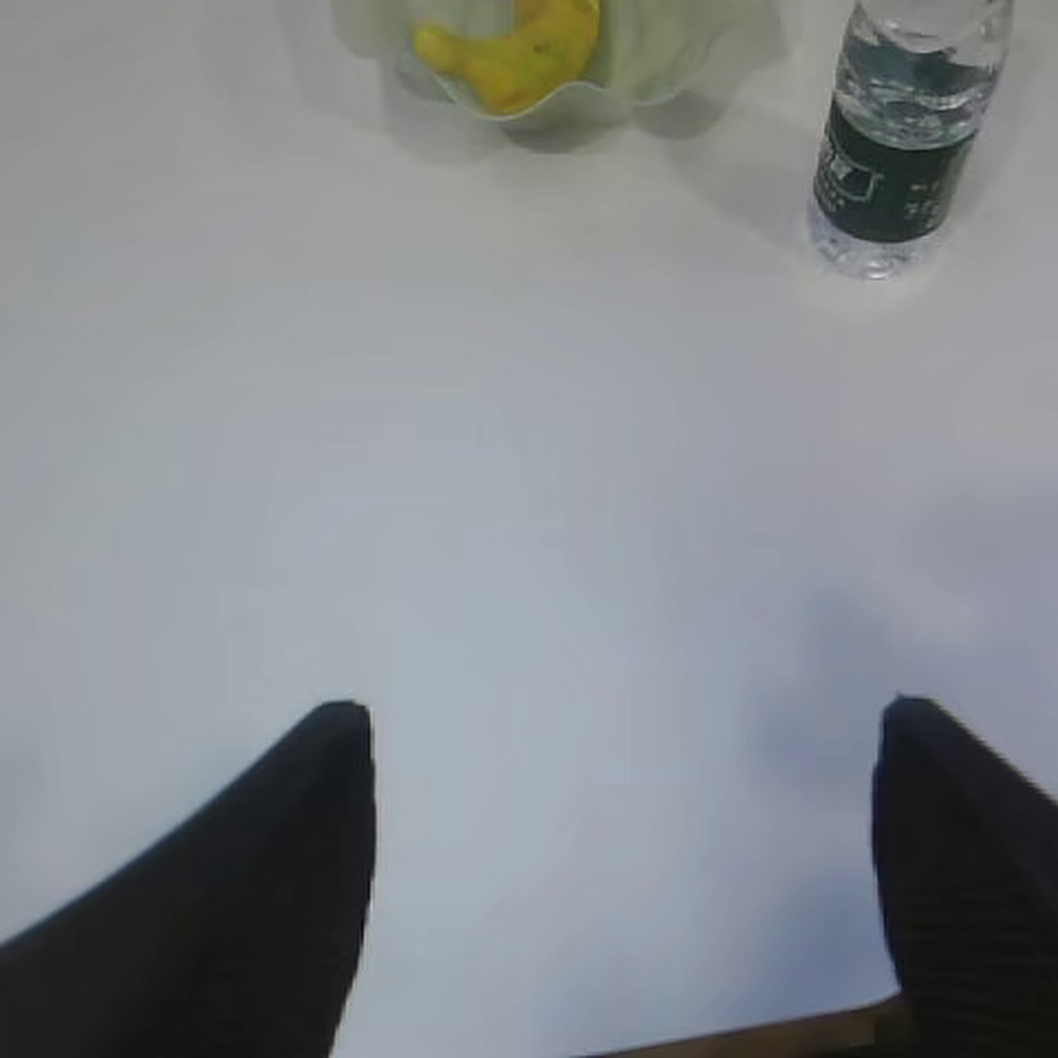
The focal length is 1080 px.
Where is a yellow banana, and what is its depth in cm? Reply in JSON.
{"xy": [519, 67], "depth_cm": 47.5}
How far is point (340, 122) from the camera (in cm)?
53.4
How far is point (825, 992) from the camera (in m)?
0.361
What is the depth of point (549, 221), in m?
0.507
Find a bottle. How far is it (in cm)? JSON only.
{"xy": [920, 65], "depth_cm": 39.0}
